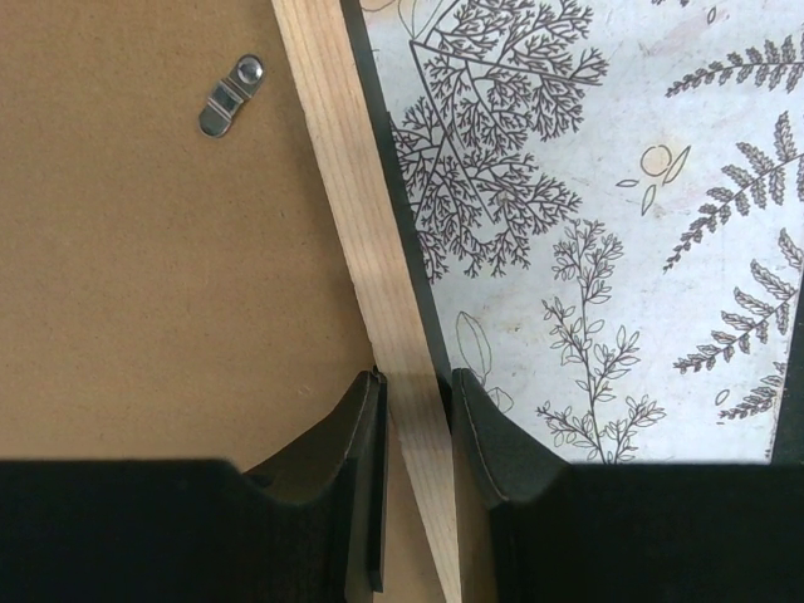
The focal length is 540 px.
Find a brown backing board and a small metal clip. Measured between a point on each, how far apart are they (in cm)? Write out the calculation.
Brown backing board: pixel (128, 323), depth ~ 15.9 cm
Small metal clip: pixel (236, 88), depth ~ 13.5 cm
Gap in the image plane ~ 7.2 cm
Depth gap = 15.9 - 13.5 = 2.4 cm
Total distance = sqrt(gap in the image plane**2 + depth gap**2) = sqrt(7.2**2 + 2.4**2) = 7.6 cm
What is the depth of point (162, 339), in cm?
16.0
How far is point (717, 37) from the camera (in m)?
0.12
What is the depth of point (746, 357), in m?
0.14
